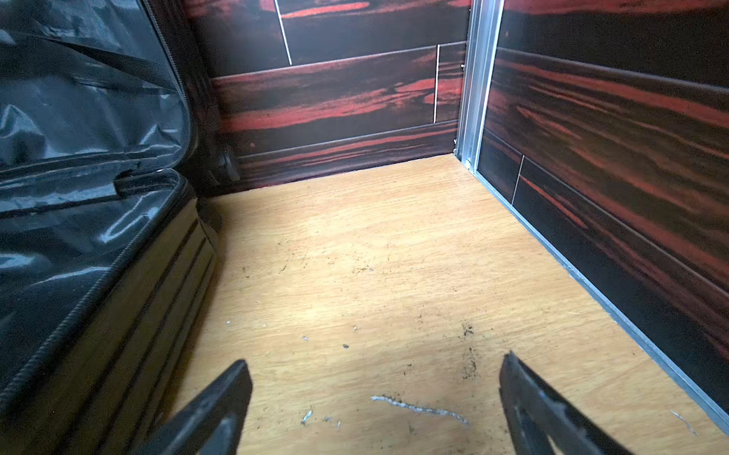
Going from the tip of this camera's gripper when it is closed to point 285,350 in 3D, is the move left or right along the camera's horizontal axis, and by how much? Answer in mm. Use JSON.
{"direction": "left", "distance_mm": 67}

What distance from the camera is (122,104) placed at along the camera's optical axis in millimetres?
333

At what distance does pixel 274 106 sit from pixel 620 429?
0.50 meters

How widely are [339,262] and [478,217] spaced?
0.618ft

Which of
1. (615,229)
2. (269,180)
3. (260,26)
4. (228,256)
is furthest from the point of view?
(269,180)

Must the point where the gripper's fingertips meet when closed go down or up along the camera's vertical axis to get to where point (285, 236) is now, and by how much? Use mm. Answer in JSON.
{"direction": "up", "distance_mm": 39}

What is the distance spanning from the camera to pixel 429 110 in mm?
461

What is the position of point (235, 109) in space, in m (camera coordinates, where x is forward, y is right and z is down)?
(0.406, -0.204, -0.174)

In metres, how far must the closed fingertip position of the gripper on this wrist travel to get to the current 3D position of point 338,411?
0.11

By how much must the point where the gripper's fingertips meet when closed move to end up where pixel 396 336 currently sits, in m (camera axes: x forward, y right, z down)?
(0.122, 0.027, 0.037)

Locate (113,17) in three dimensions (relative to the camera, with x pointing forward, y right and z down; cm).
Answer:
(30.5, -30.1, -23.4)

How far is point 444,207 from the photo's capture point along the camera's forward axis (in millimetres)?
355

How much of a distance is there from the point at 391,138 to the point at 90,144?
439 millimetres

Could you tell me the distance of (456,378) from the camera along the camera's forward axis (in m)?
0.19

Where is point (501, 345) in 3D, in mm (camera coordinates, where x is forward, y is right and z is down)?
(204, 109, 89)

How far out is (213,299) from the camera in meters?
0.27

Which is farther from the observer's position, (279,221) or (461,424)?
(279,221)

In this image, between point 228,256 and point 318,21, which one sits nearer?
point 228,256

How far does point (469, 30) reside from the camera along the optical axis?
40.1 cm

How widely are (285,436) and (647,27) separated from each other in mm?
399

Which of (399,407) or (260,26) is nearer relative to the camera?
(399,407)

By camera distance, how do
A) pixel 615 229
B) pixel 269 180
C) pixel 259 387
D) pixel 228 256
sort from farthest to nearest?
1. pixel 269 180
2. pixel 228 256
3. pixel 615 229
4. pixel 259 387

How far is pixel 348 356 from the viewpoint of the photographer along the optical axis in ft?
0.68

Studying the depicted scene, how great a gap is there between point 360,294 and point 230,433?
0.580 ft

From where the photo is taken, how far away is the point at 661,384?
175 millimetres

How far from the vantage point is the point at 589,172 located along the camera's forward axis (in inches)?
10.77

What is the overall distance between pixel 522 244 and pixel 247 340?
301 millimetres
